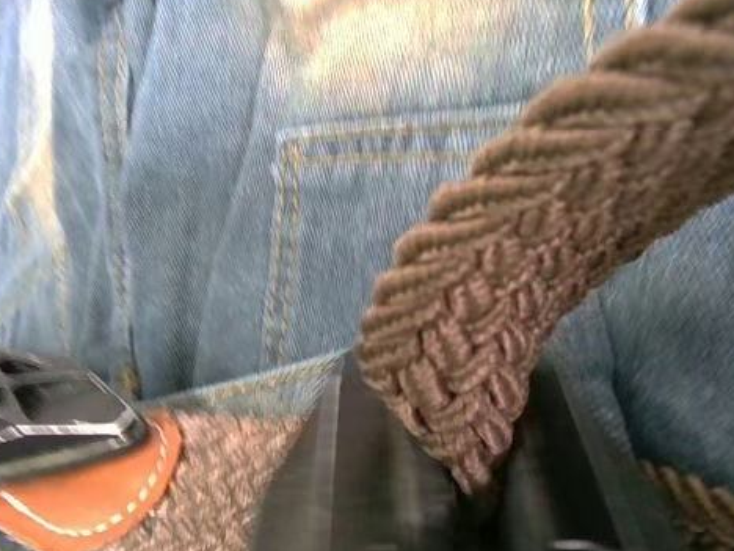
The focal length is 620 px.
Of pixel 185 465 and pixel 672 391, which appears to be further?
pixel 185 465

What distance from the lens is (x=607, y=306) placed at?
9.1 cm

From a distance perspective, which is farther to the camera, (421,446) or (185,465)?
(185,465)

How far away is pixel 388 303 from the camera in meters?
0.062

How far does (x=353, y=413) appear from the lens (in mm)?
67

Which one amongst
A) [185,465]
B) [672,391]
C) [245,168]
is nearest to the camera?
[672,391]

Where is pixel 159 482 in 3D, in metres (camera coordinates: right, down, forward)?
(-0.039, 0.039, 0.115)

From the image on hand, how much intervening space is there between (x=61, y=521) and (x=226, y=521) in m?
0.034

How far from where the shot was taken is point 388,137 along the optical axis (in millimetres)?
131

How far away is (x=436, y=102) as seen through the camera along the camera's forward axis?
124 millimetres

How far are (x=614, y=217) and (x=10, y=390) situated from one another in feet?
0.399

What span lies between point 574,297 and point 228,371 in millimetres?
110

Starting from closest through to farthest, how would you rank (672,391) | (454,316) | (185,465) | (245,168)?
(454,316) → (672,391) → (185,465) → (245,168)

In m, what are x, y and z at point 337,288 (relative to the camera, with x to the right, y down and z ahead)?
(-0.006, 0.003, 0.134)

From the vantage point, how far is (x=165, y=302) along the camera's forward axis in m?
0.180

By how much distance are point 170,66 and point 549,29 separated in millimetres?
124

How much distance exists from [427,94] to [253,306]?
65 millimetres

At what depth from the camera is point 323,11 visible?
150 millimetres

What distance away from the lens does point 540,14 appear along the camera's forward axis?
111 mm

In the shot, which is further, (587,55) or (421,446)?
(587,55)

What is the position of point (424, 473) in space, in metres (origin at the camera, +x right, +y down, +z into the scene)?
(0.006, 0.020, 0.061)

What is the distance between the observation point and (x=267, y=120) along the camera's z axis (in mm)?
160

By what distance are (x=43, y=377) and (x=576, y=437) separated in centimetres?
11.0
